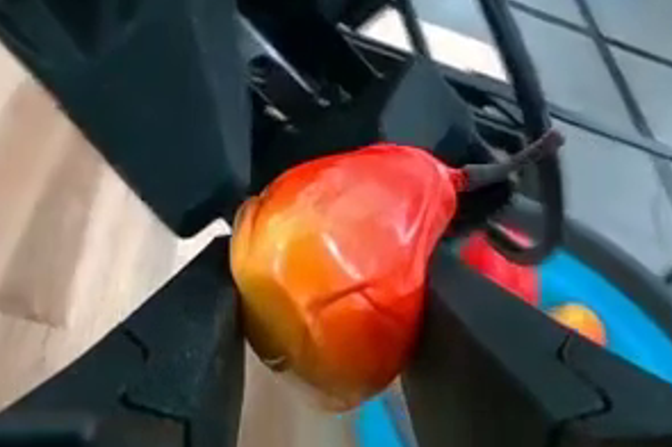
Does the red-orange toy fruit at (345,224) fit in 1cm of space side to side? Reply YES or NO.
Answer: NO
